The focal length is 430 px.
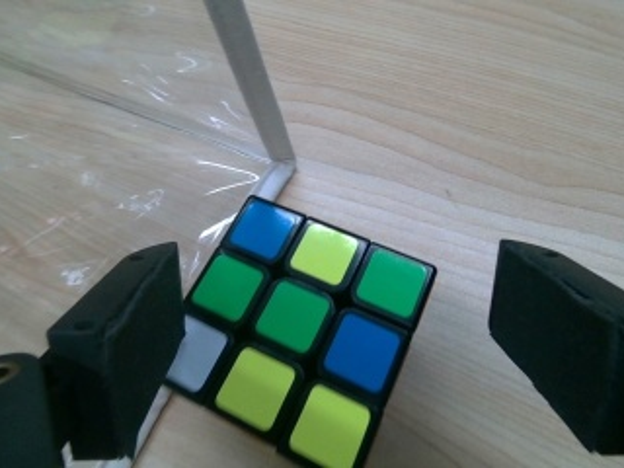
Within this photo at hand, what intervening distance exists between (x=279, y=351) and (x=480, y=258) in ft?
0.33

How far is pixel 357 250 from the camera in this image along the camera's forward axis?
5.03 inches

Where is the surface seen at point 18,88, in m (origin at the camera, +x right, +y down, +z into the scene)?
(-0.164, -0.081, 0.231)

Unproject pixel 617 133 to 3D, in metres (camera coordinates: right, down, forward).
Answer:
(0.141, -0.047, 0.199)

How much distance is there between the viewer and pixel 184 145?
20.6 centimetres

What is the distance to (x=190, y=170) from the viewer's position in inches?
7.86

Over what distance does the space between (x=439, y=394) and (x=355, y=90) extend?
14.8 cm

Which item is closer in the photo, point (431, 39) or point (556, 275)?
point (556, 275)

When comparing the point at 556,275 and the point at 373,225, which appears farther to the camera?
the point at 373,225

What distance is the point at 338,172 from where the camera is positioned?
0.20 meters

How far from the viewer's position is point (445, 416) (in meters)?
0.15

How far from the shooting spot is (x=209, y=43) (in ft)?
0.78

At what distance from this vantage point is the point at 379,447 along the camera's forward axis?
14.7cm

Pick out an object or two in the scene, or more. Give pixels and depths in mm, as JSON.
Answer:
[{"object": "colour-tiled puzzle cube", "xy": [301, 316], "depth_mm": 121}]

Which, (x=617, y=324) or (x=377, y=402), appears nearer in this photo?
(x=617, y=324)

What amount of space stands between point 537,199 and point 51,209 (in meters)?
0.22

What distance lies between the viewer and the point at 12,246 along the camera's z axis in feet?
0.61

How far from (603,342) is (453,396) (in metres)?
0.10
